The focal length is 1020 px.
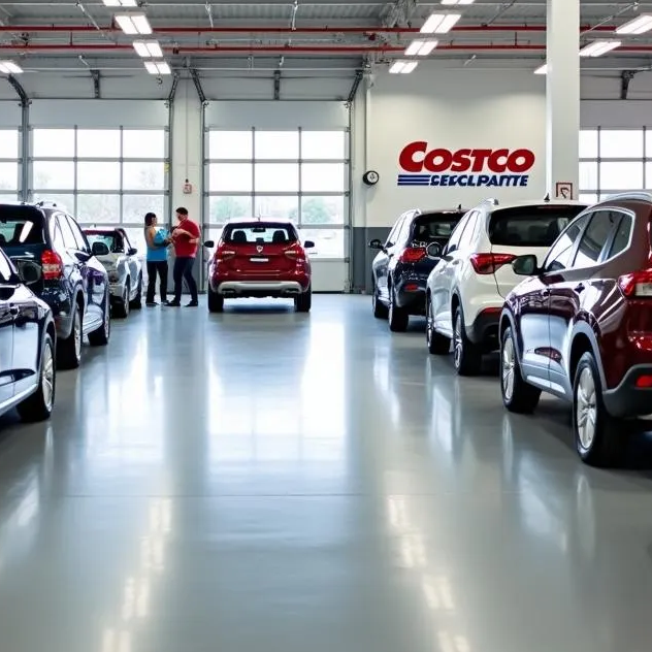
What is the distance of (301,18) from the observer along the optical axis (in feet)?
69.5

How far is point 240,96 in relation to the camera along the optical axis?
80.9ft

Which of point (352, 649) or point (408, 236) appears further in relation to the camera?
point (408, 236)

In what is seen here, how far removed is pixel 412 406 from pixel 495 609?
4343mm

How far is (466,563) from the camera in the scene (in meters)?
4.28

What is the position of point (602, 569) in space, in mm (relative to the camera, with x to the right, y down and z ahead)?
(1103, 969, 4239)

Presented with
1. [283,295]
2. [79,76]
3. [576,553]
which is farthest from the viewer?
[79,76]

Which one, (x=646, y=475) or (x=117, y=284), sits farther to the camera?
(x=117, y=284)

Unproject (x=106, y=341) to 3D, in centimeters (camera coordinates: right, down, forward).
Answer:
(-272, 20, 1262)

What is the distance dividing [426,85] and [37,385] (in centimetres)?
1928

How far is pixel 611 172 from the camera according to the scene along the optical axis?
84.8 feet

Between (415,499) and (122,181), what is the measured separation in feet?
68.2

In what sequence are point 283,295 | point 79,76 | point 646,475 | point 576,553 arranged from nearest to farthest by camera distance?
1. point 576,553
2. point 646,475
3. point 283,295
4. point 79,76

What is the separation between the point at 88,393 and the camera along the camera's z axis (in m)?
8.65

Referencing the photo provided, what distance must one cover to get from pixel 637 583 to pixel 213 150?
2177 cm

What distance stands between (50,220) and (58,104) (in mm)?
16293

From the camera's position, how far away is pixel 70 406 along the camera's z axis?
7993 mm

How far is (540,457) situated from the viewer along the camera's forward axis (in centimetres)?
633

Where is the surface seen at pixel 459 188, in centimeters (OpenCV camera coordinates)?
(325, -336, 2491)

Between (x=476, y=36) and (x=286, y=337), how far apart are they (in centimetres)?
1209

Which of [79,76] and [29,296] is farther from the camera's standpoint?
[79,76]

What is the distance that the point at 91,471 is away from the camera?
580 centimetres

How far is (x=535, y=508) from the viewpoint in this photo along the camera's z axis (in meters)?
5.17
